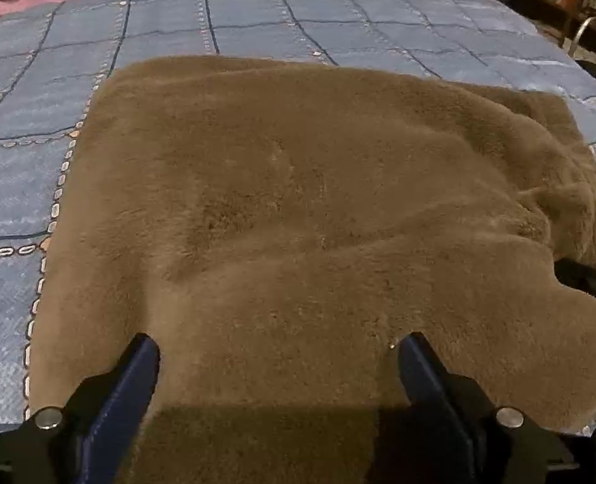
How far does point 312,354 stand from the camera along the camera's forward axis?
10.6cm

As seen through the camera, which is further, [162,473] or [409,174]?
[409,174]

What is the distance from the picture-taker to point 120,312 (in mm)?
111

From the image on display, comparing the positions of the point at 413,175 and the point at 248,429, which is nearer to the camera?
the point at 248,429

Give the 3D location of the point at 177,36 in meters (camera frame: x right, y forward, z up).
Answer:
(-0.160, 0.462, 0.279)

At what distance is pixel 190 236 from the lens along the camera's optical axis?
0.411 feet

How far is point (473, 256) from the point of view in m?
0.134

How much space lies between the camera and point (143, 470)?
83 millimetres

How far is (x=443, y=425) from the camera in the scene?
78 millimetres

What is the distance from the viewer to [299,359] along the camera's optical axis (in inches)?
4.13

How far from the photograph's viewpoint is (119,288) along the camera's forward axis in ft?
0.375

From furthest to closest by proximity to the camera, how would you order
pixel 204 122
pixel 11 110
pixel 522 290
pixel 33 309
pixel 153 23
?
1. pixel 153 23
2. pixel 11 110
3. pixel 33 309
4. pixel 204 122
5. pixel 522 290

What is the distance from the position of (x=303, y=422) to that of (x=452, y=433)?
0.039 m

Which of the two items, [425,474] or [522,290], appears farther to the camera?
[522,290]

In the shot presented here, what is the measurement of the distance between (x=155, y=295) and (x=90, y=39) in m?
0.519

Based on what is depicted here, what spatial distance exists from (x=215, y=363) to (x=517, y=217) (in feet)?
0.459

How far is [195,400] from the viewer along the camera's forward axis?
0.313 ft

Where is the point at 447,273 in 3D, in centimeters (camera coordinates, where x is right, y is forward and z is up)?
(5.2, 12.8, -1.1)

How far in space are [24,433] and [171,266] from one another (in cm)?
7.0

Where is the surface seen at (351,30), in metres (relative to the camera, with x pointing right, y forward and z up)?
(0.083, 0.519, 0.313)

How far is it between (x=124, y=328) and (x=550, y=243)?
0.189m

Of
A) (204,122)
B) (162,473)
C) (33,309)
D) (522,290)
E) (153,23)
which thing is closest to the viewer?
(162,473)

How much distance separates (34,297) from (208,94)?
0.146 metres
